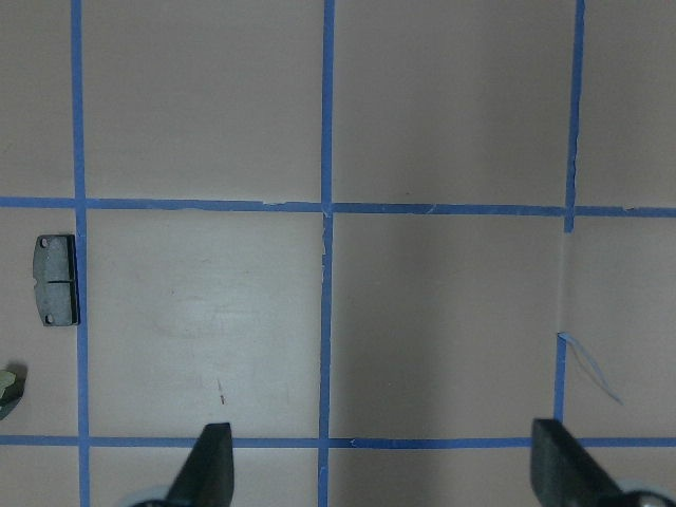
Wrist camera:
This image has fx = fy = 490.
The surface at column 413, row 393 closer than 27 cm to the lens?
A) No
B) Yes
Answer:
A) No
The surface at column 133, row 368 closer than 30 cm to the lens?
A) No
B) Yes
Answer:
A) No
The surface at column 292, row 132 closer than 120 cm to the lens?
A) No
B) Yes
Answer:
B) Yes
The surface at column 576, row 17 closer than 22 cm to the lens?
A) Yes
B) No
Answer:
B) No
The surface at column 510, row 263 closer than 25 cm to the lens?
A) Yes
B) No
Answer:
B) No
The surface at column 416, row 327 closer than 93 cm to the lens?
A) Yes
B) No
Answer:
A) Yes
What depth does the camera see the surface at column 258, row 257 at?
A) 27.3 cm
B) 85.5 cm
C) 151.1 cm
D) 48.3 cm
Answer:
D) 48.3 cm
